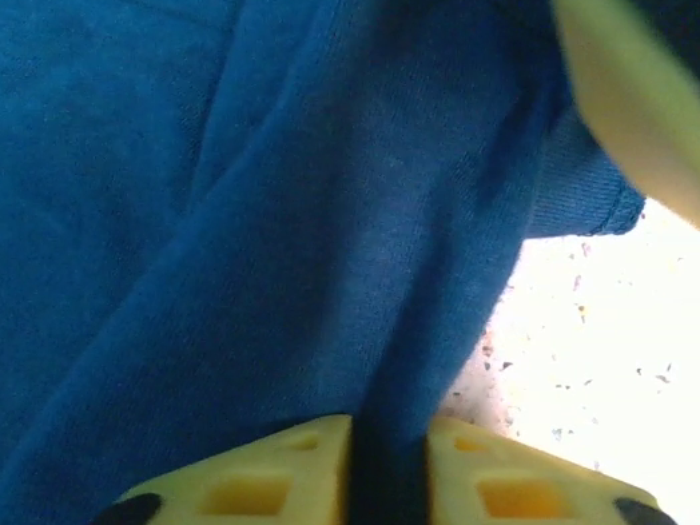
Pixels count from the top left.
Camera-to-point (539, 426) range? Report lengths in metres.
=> Approximately 0.091 m
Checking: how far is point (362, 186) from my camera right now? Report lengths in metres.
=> Approximately 0.097 m
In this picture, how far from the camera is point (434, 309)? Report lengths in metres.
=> Approximately 0.093 m
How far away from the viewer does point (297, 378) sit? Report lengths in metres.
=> Approximately 0.094 m
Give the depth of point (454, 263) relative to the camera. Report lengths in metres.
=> Approximately 0.094 m
